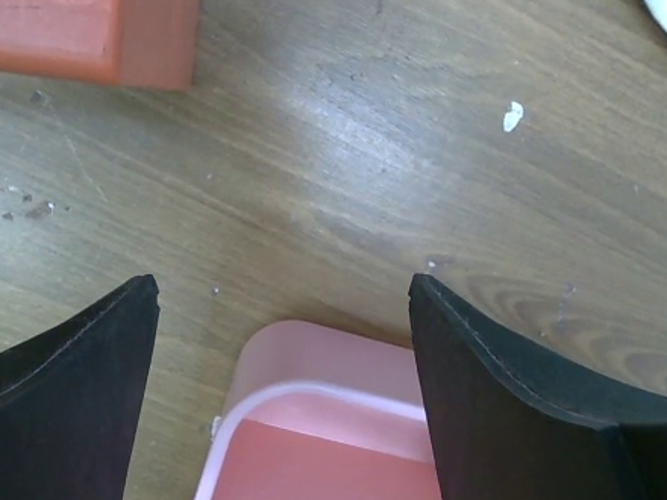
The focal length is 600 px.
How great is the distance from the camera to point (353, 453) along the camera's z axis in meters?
0.286

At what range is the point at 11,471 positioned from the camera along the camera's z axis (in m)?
0.075

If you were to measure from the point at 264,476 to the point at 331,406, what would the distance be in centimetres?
5.1

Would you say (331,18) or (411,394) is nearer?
(411,394)

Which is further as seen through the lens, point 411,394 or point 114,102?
point 114,102

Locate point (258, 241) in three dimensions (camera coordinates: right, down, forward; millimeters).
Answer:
(-34, -4, 266)

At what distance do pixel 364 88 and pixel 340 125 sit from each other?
0.062ft

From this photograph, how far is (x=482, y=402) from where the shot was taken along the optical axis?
0.308ft

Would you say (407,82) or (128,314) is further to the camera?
(407,82)

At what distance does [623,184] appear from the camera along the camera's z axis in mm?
282

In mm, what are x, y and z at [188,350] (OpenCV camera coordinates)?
(-67, 46, 275)

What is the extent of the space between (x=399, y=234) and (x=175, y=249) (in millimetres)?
101

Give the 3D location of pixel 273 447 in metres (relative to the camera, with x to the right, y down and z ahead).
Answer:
(-0.027, 0.087, 0.268)

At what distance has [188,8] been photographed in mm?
203

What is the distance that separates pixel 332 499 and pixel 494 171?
0.515 feet

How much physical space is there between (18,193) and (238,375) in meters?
0.123

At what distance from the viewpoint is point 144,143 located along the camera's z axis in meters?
0.249

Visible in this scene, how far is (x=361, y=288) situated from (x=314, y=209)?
0.043 metres

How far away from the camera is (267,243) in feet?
0.875

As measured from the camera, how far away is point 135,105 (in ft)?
0.801

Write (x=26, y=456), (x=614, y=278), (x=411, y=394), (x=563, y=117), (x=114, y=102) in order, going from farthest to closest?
(x=614, y=278), (x=563, y=117), (x=114, y=102), (x=411, y=394), (x=26, y=456)

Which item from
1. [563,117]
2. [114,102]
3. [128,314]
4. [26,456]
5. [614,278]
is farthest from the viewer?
[614,278]

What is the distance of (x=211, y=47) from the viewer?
9.54 inches
